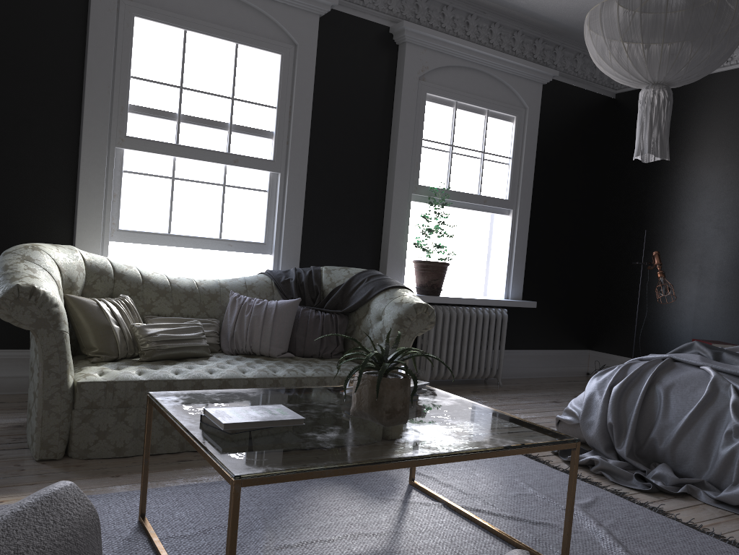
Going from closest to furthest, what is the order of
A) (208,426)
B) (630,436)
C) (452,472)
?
(208,426)
(452,472)
(630,436)

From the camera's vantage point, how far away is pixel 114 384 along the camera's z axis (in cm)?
356

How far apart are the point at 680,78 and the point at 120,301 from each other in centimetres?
357

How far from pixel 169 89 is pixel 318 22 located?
1475 mm

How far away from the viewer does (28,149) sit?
4.67m

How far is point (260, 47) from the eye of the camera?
5.41 m

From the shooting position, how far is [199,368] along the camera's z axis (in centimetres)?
397

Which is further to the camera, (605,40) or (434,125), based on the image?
(434,125)

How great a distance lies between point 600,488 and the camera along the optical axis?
3.70 m

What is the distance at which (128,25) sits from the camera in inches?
191

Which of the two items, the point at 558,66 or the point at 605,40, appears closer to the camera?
the point at 605,40

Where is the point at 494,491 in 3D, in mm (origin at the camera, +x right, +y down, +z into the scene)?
(687, 1100, 3512)

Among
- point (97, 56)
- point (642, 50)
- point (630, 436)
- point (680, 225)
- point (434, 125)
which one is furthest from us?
point (680, 225)

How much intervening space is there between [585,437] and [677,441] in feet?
1.97

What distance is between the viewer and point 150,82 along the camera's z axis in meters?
4.99

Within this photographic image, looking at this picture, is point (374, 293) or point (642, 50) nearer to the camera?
point (642, 50)

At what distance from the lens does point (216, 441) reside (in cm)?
212

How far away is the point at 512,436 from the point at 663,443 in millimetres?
2025

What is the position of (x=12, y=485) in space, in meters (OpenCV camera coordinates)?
(-1.69, 0.92, 3.04)

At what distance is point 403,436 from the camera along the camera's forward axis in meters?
2.38

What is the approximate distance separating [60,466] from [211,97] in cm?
316

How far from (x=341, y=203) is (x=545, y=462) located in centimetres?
306

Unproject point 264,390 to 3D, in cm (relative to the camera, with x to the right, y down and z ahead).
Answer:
(-49, 46, 296)
